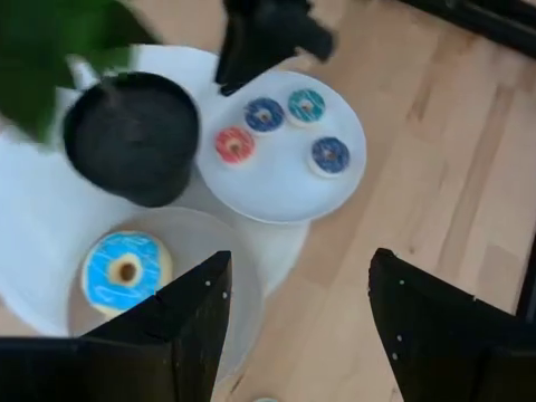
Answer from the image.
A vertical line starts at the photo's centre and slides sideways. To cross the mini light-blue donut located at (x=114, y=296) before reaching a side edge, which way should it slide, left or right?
left
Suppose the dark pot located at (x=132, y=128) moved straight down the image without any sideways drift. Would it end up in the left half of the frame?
yes
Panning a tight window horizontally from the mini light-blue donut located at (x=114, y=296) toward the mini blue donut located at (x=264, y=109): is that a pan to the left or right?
right
